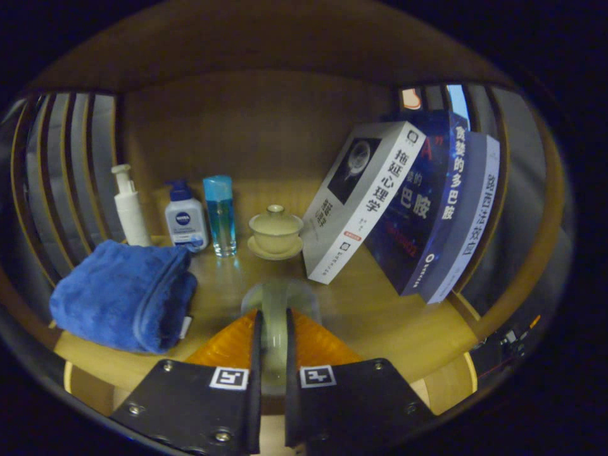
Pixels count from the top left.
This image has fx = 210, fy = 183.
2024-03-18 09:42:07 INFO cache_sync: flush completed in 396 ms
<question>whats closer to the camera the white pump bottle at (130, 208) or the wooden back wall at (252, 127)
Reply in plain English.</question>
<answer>The white pump bottle, by the look of it.</answer>
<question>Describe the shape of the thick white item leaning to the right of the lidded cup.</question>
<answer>A rectangular block</answer>
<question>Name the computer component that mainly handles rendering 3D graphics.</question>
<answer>The graphics card (GPU)</answer>
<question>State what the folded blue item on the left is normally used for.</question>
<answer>Drying things or wiping up</answer>
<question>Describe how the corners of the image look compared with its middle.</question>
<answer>Black, with a round fisheye view in the middle</answer>
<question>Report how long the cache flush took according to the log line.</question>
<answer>The cache flush took 396 ms.</answer>
